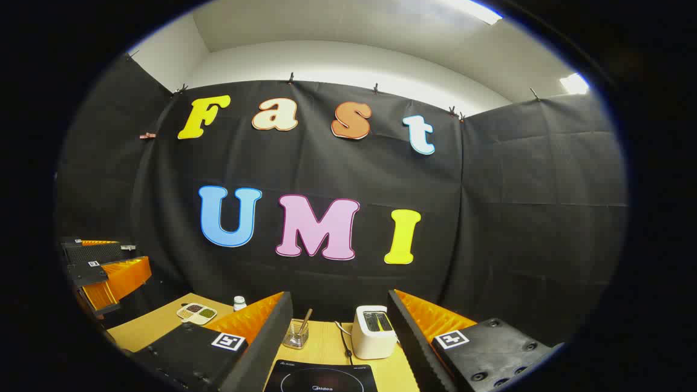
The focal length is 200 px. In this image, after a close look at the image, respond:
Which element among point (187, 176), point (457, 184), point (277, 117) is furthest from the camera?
point (457, 184)

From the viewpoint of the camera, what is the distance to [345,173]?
3.071 feet

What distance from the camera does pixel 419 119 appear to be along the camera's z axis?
108.9 cm

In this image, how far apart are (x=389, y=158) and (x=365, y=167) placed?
14.5 cm

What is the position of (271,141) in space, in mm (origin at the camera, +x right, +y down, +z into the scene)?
(-382, -317, 889)

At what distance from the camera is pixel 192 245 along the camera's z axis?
0.703 metres

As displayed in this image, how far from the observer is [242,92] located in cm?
86.1

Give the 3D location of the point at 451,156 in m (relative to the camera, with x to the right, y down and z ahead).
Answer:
(0.651, -0.287, 1.086)

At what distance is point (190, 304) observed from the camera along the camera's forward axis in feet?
1.690

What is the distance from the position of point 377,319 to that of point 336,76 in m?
1.518

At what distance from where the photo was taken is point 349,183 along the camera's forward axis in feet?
3.057

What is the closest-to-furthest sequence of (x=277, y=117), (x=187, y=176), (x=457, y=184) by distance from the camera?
1. (x=187, y=176)
2. (x=277, y=117)
3. (x=457, y=184)

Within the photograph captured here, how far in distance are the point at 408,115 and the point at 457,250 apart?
0.968m

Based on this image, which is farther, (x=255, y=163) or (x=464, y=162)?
(x=464, y=162)

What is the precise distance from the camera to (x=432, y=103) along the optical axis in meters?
1.196

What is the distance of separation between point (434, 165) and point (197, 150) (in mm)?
1297

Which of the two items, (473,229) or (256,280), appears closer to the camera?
(256,280)

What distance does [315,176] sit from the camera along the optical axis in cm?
90.5

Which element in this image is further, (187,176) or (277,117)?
(277,117)

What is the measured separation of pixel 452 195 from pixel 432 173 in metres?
0.199

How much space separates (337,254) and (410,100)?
3.901ft

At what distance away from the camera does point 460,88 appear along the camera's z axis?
1.323 meters

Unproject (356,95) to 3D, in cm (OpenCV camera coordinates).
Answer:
(5.7, -69.7, 104.7)
